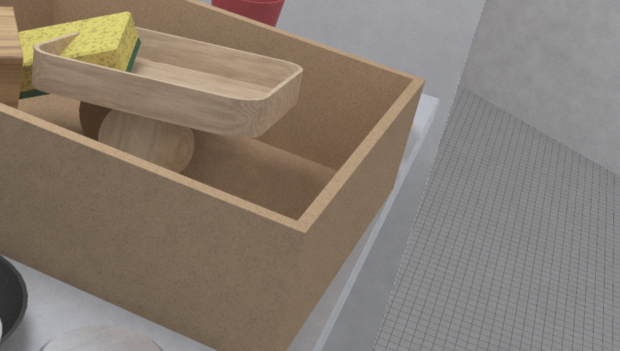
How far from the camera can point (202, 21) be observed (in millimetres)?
833

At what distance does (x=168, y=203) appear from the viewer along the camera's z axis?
0.563 meters

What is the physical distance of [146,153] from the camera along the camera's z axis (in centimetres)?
67.8

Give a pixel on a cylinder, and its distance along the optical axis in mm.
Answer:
[148,139], 678 mm

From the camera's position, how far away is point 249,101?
63.0 cm

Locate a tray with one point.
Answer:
(180, 69)

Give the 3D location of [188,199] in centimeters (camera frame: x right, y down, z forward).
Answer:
(-7.9, 1.6, 55.6)

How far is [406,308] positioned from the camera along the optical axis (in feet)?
6.897

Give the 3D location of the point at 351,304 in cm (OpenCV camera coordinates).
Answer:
(6.6, 20.7, 138.4)

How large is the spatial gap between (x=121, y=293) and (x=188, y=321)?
0.054 metres

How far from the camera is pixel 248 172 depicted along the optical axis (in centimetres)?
81.0

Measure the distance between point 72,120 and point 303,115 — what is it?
22.2 centimetres

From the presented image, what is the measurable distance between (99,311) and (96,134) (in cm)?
21.4

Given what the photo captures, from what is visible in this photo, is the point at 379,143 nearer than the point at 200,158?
Yes

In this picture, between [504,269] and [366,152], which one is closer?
[366,152]

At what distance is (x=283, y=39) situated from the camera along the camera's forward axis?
80.9 centimetres

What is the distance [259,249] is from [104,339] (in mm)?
112

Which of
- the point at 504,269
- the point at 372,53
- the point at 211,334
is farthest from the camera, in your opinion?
the point at 504,269

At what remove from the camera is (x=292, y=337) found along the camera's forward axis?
0.622 meters
